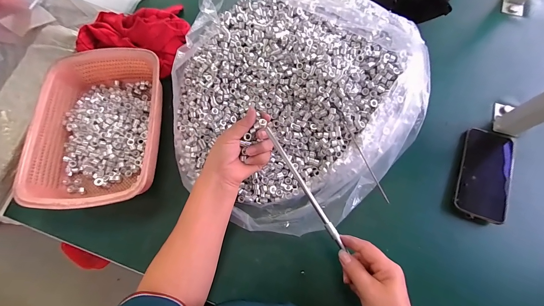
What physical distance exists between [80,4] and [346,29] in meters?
0.663

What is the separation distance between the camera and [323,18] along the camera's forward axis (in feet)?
1.683

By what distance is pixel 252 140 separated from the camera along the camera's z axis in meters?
0.400

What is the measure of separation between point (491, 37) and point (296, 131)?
19.35 inches

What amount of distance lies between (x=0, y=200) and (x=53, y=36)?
0.356 metres

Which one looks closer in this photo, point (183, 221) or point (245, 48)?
point (183, 221)

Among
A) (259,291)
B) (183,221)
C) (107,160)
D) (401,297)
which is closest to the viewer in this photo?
(401,297)

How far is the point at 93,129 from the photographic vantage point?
468mm

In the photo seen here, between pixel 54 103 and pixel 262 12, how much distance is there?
434mm

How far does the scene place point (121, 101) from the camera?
51.0cm

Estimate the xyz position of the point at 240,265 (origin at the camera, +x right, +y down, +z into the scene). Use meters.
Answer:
(-0.052, 0.186, 0.427)

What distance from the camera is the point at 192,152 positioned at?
0.462 meters

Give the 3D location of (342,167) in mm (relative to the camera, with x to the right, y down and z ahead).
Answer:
(119, 25, 435)

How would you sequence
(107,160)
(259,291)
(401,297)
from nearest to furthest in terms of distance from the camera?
1. (401,297)
2. (259,291)
3. (107,160)

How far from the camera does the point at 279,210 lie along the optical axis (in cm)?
45.2

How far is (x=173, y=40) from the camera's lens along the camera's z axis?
1.784ft

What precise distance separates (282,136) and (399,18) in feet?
1.044

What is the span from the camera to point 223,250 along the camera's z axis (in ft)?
1.388

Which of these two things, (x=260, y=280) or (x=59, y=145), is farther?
(x=59, y=145)

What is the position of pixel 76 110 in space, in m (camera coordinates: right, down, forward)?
(-0.382, -0.083, 0.504)

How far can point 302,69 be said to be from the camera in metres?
0.475

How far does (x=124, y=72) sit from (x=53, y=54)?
0.500 ft
